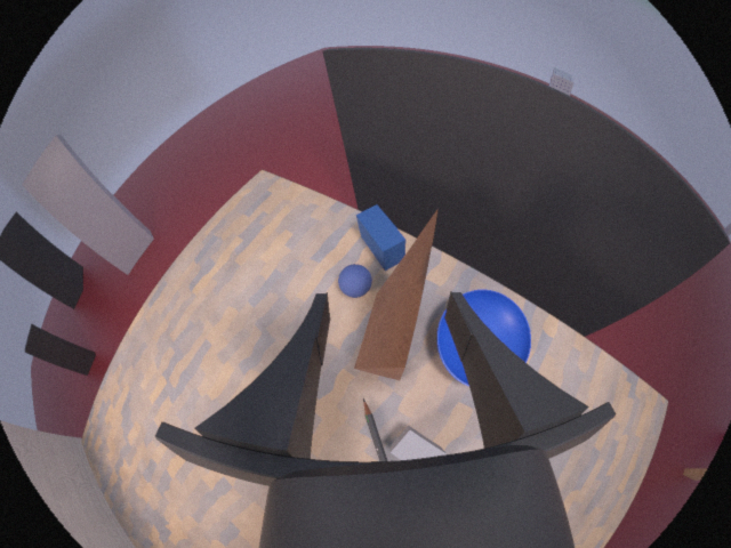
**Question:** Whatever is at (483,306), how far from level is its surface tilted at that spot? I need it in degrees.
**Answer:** 43

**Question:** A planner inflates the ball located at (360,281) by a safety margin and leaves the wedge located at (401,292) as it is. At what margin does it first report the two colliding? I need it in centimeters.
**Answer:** 1.0

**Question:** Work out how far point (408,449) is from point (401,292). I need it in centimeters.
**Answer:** 15.1

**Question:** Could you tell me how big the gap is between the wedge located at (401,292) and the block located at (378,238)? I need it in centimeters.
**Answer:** 3.3

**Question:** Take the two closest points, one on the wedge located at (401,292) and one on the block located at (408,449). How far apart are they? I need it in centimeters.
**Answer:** 5.1

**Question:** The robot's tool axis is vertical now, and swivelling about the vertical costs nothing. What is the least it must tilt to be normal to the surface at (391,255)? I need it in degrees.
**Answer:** 89

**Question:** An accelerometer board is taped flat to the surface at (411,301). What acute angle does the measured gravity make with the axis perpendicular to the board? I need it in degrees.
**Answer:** 72

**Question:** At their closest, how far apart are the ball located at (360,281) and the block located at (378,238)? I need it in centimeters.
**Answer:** 2.1

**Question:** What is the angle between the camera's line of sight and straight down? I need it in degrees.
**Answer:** 28

